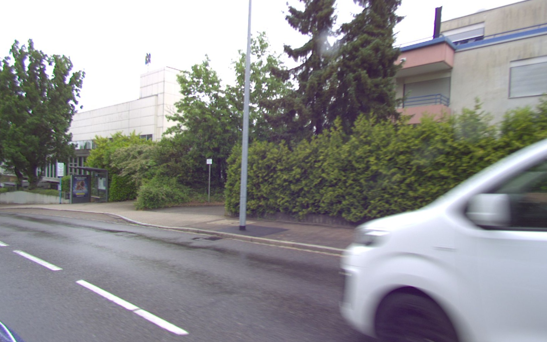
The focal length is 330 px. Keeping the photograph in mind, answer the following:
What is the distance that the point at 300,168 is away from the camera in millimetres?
11547

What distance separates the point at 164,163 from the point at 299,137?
1167 centimetres

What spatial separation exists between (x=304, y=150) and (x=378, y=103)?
3.75 m

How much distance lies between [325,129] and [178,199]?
38.7ft

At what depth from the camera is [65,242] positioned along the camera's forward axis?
9.19 m

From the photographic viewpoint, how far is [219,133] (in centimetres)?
2114

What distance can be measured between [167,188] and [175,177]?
158cm

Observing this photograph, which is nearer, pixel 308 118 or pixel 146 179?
pixel 308 118

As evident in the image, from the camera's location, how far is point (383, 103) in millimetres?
13073

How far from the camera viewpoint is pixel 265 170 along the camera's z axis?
12.6m

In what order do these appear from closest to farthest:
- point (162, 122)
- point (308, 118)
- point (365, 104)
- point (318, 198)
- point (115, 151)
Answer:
point (318, 198) < point (308, 118) < point (365, 104) < point (115, 151) < point (162, 122)

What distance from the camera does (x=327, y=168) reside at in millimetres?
10745

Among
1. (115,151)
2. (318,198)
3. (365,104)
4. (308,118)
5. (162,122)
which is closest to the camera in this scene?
(318,198)

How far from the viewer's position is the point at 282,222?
11.9 metres

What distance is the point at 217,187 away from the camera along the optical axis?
22723mm

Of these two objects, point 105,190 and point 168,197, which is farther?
point 105,190

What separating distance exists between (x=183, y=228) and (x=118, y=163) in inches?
694

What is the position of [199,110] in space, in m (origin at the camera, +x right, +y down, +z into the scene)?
(-4.64, -3.67, 21.05)

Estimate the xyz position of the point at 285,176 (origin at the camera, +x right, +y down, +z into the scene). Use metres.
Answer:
(0.40, 0.20, 11.61)

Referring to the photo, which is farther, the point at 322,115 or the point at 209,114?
the point at 209,114

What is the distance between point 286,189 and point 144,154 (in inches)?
522

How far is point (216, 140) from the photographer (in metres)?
21.2

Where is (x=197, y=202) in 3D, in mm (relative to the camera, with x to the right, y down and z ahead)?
(-4684, 1882, 20595)
